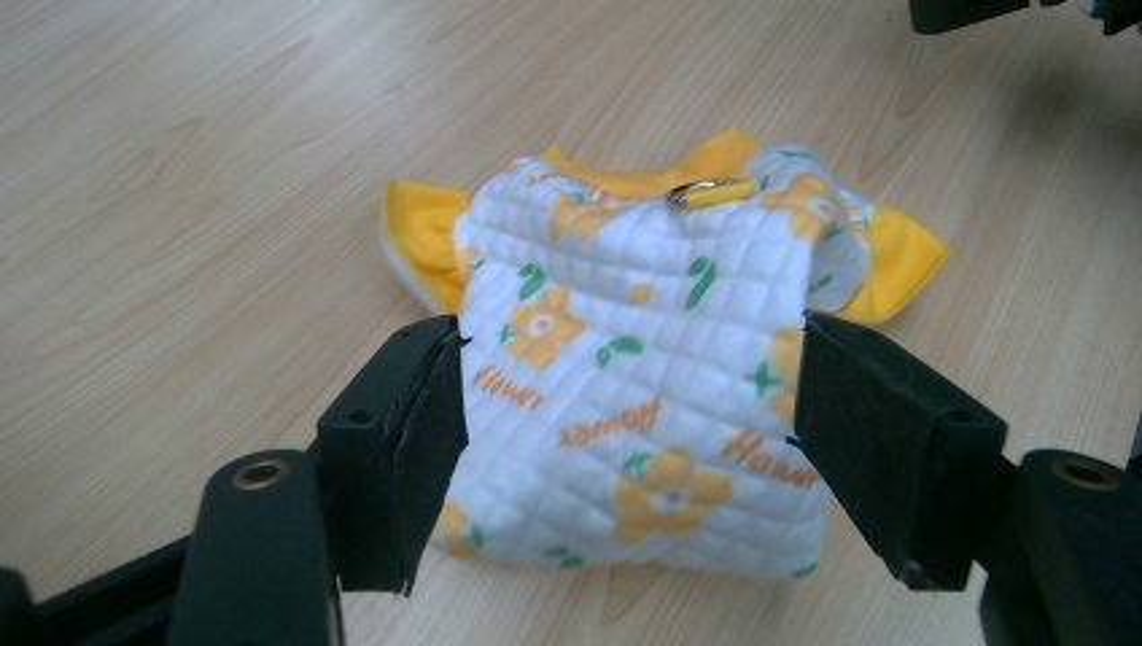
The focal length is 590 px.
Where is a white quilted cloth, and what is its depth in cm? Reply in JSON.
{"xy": [636, 300], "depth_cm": 18.0}
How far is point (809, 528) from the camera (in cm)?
15.7
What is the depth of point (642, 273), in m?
0.179
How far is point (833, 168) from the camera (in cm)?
27.3
